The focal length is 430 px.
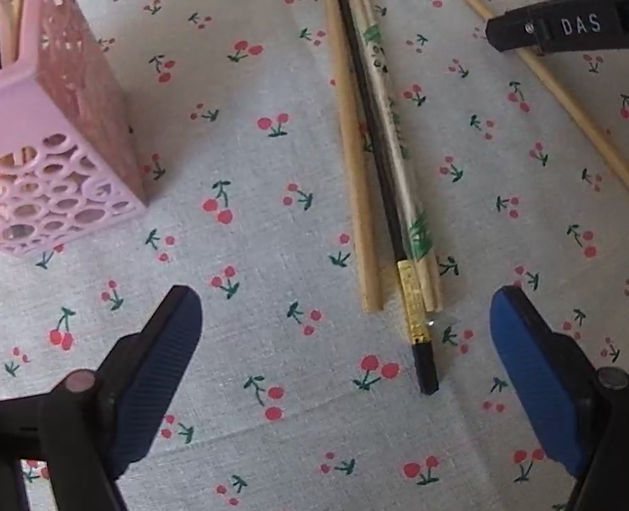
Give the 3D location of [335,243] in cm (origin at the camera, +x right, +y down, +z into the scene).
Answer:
(0.8, -0.5, 16.8)

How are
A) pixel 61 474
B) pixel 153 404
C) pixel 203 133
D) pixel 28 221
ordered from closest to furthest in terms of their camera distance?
1. pixel 61 474
2. pixel 153 404
3. pixel 28 221
4. pixel 203 133

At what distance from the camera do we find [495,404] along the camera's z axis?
153 mm

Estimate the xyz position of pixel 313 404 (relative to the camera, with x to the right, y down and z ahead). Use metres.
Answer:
(-0.001, 0.056, 0.153)

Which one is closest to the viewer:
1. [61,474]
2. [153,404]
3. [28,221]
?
[61,474]

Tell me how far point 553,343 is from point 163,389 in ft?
0.29

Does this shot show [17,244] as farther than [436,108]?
No

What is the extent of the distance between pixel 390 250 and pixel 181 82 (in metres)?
0.12

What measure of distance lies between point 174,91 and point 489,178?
0.487ft

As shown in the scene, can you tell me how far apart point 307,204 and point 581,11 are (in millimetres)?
125

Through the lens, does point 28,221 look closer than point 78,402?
No

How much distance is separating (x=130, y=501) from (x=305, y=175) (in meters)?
0.15

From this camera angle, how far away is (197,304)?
0.383ft

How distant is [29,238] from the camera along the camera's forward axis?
0.14m

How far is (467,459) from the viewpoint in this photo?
0.483ft

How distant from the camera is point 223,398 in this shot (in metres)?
0.15

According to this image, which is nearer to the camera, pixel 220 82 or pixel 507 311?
pixel 507 311

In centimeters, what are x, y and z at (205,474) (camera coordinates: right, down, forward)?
(-4.2, 8.5, 14.5)

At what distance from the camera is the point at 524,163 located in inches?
6.99

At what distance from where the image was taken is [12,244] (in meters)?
0.14

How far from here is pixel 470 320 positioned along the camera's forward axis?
0.16 meters

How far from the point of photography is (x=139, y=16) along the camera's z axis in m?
0.19

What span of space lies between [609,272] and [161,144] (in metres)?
0.21
